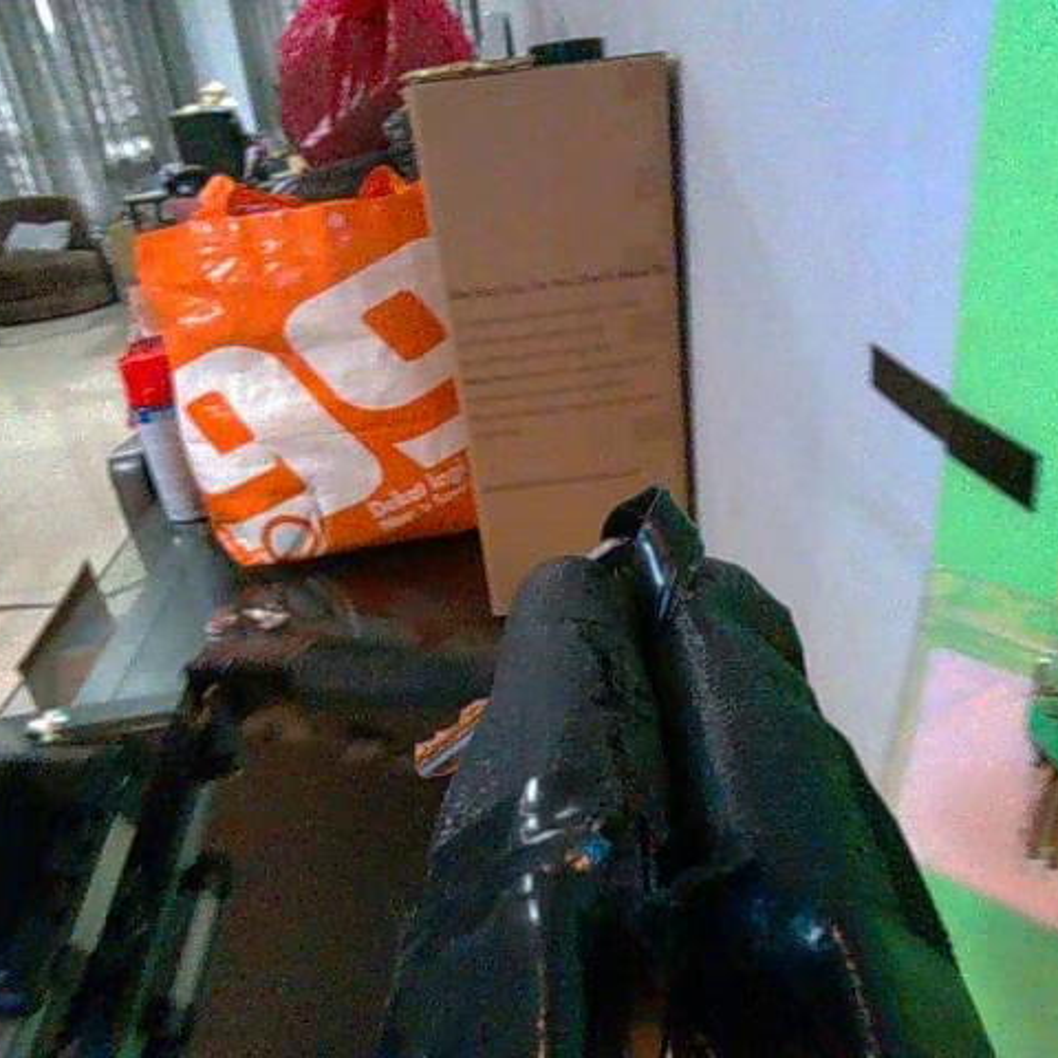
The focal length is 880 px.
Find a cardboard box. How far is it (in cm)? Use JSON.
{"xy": [547, 159], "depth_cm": 56.2}
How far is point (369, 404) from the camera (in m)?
0.757
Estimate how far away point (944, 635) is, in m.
0.226
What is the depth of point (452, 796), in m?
0.064
